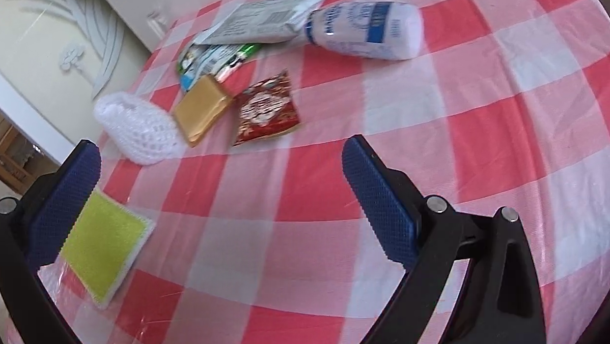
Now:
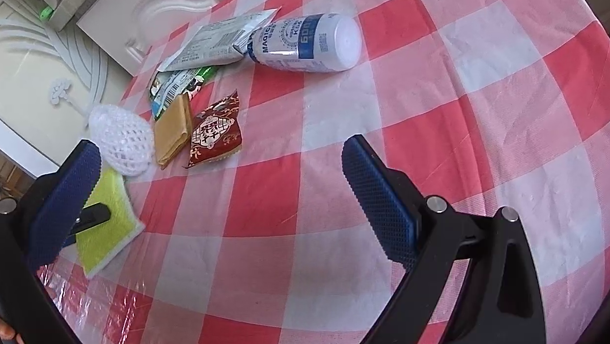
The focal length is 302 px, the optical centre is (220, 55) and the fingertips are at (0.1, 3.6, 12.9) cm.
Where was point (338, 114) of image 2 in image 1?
[401, 101]
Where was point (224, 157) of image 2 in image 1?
[277, 136]
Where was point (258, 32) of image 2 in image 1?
[318, 12]
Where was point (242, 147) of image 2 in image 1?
[297, 127]
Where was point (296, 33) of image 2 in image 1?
[366, 16]
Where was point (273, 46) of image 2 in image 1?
[339, 27]
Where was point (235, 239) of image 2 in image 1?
[288, 223]
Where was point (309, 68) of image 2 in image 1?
[374, 53]
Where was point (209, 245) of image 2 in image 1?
[257, 228]
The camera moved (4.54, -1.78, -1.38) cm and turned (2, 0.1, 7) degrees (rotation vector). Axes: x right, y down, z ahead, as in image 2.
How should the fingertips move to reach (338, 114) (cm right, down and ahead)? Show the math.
In image 1: (401, 101)
Lens distortion: too large to triangulate
Estimated depth ≈ 18.7 cm
Right of the camera ≈ 7.8 cm
Down from the camera ≈ 3.9 cm
From the fingertips = (right, down, depth) - fingertips = (7.8, 3.9, 18.7) - (0.1, 3.6, 12.9) = (7.7, 0.3, 5.8) cm
Between the fingers? no
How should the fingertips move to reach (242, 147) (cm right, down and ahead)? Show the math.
In image 1: (297, 127)
Lens distortion: small
With the camera's turn undone = (297, 127) rotated by (-2, -0.1, -7) degrees = (306, 128)
Shift in x = 306 - 242 = 64 px
Pixels from centre = 306 - 220 = 86 px
Depth = (focal length * move right - pixels from centre * move ahead) / shift = (302 * 4.54 - 86 * (-1.38)) / 64 = (1371.08 - (-118.68)) / 64 = 1489.76 / 64 = 23.3 cm
Right of the camera ≈ 1.7 cm
Down from the camera ≈ 7.3 cm
From the fingertips = (right, down, depth) - fingertips = (1.7, 7.3, 23.3) - (0.1, 3.6, 12.9) = (1.6, 3.7, 10.4) cm
Between the fingers? no
